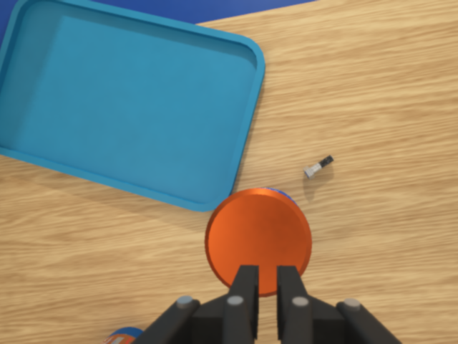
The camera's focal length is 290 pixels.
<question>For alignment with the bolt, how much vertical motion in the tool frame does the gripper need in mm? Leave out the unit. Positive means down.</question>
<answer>-39</answer>
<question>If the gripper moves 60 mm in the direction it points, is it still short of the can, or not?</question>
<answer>Yep.</answer>
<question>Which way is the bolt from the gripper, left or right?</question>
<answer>right</answer>
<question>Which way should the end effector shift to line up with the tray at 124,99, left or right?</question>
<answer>left</answer>
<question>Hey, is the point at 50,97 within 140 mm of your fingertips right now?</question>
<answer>Nope.</answer>
